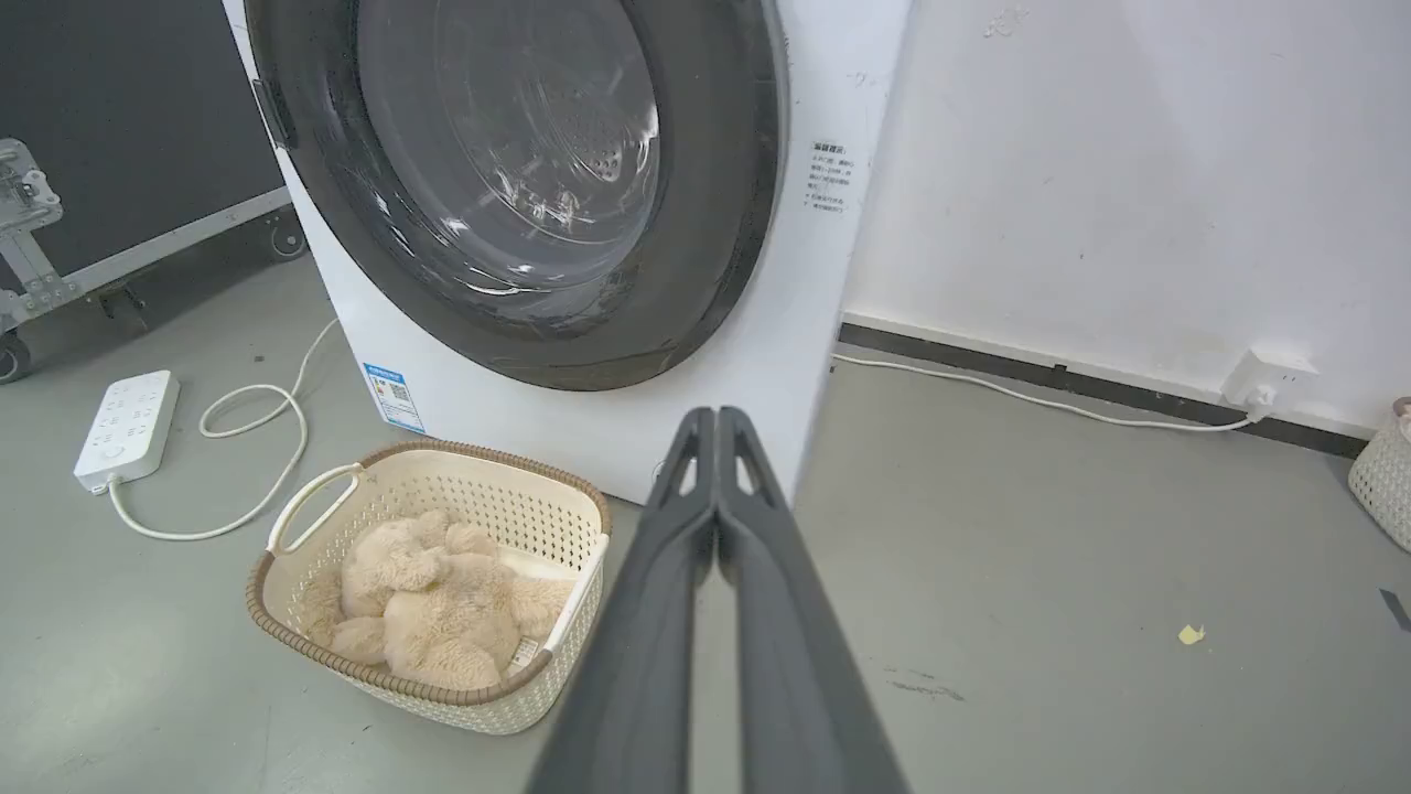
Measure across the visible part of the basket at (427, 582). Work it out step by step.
Real size ≈ 25.3 cm
Edge pixels: (380, 698), (483, 449)
Apparent size = √((483 − 380)² + (698 − 449)²) = 269 px
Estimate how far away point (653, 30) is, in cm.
35.1
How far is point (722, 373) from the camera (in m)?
0.527
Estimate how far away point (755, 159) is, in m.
0.357
